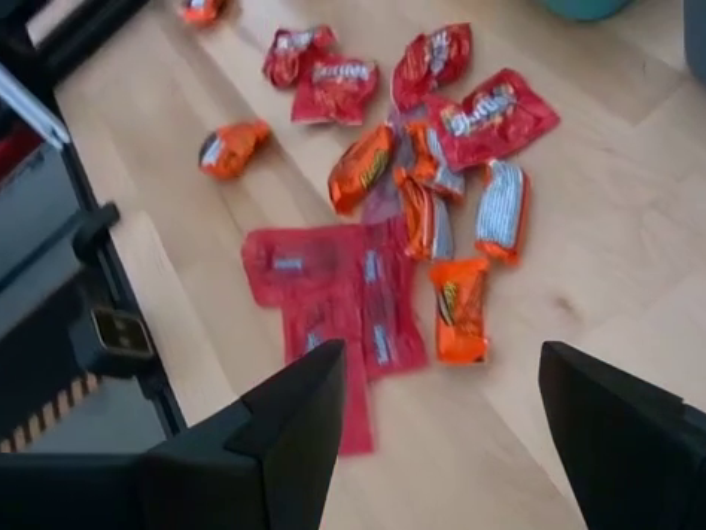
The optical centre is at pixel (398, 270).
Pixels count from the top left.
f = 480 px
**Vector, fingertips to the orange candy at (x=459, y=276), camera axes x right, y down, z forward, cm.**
2.7, -1.5, 19.1

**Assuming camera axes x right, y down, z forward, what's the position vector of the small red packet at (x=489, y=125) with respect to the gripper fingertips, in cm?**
5.1, -11.8, 22.3

